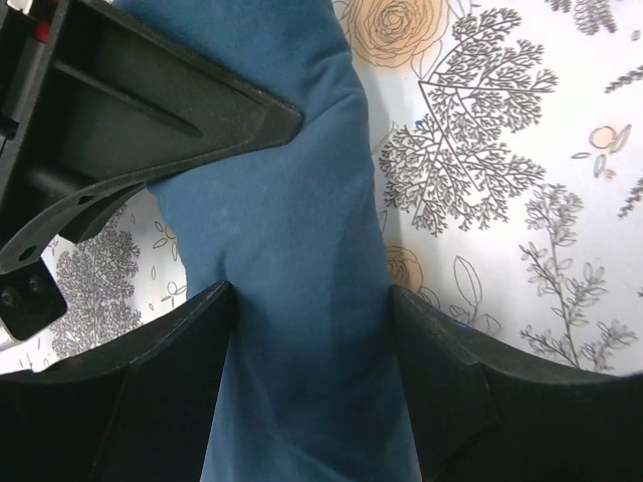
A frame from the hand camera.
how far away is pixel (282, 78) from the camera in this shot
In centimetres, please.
around 13.8 cm
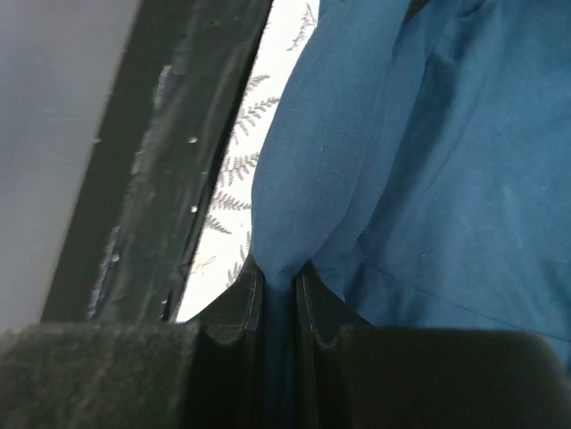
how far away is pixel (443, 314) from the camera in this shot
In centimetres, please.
around 17.4 cm
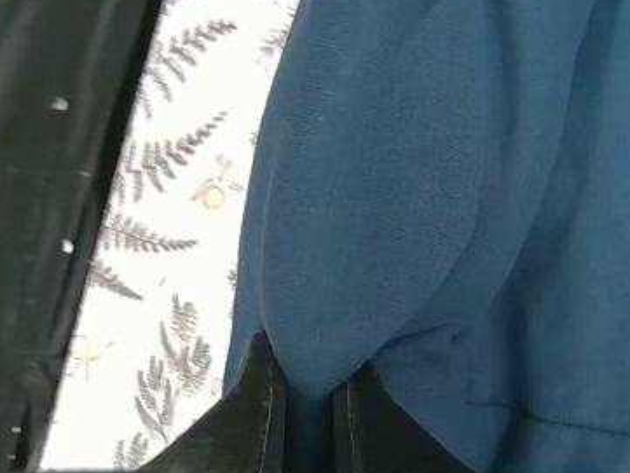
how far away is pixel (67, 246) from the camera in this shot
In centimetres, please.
around 24.7 cm
